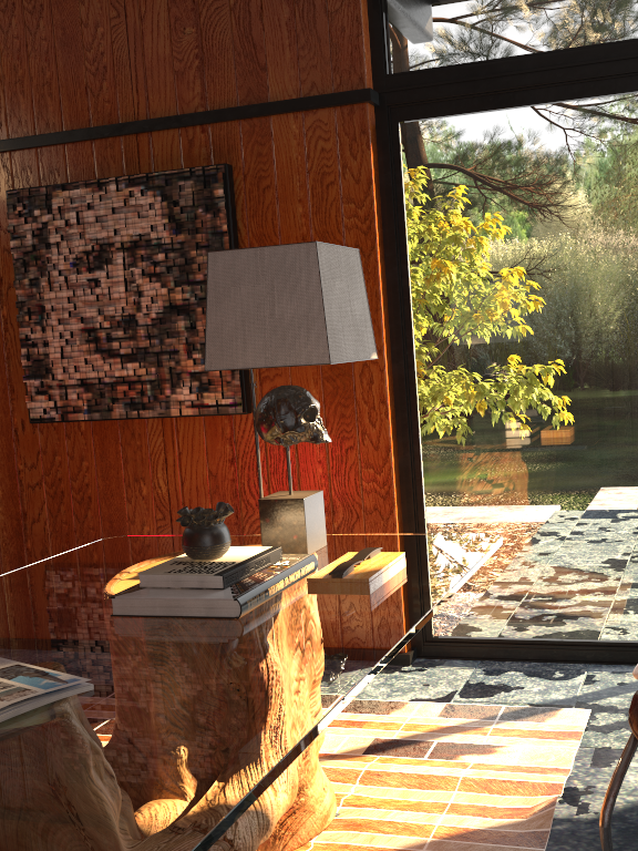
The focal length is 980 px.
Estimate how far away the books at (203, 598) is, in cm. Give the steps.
Edge pixels: (113, 614), (316, 569)
Actual span ≈ 43.5 cm
Span in the image = √((316 − 113)² + (614 − 569)²) = 208 px
Depth = focal length × actual span / span in the image = 980 × 43.5 / 208 = 205.0 cm
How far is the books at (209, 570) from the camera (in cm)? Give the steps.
Edge pixels: (138, 579), (282, 555)
Actual span ≈ 30.5 cm
Span in the image = √((282 − 138)² + (579 − 555)²) = 146 px
Depth = focal length × actual span / span in the image = 980 × 30.5 / 146 = 204.7 cm
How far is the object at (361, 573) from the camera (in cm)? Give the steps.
Edge pixels: (311, 574), (403, 570)
Actual span ≈ 19.6 cm
Span in the image = √((403 − 311)² + (574 − 570)²) = 92 px
Depth = focal length × actual span / span in the image = 980 × 19.6 / 92 = 208.8 cm
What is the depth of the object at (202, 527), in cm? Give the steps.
Edge pixels: (219, 501), (219, 558)
Actual span ≈ 11.8 cm
Span in the image = 558 − 501 = 57 px
Depth = focal length × actual span / span in the image = 980 × 11.8 / 57 = 202.9 cm
